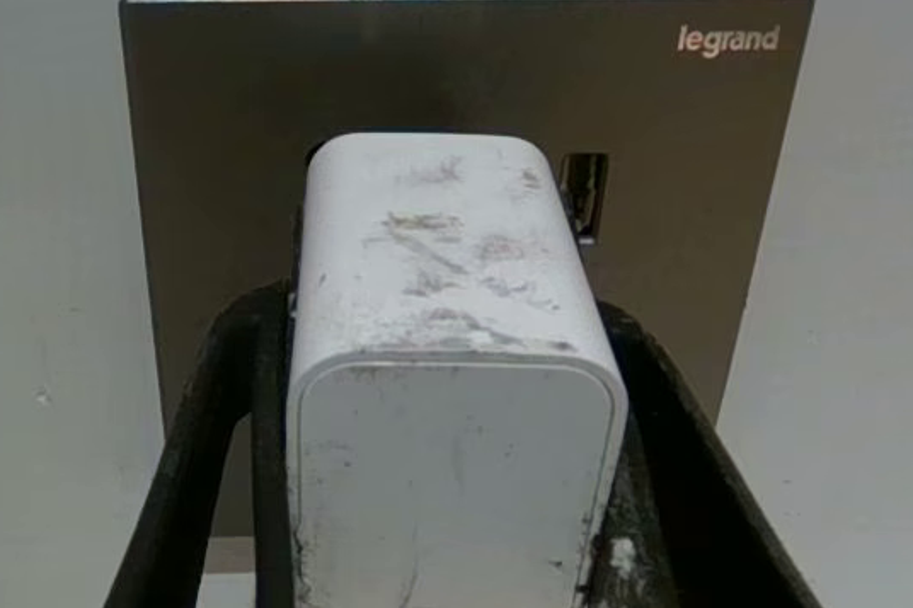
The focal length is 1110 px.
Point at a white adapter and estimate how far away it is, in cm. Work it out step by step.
Pixel: (455, 397)
Edge pixels: (288, 452), (617, 452)
Apparent size = 617 - 288 = 329 px
Physical size ≈ 3.0 cm
Distance from the camera = focal length · physical size / apparent size = 1110 · 3.0 / 329 = 10.1 cm
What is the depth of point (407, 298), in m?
0.101
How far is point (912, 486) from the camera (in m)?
0.187
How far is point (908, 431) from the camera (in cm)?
18.1
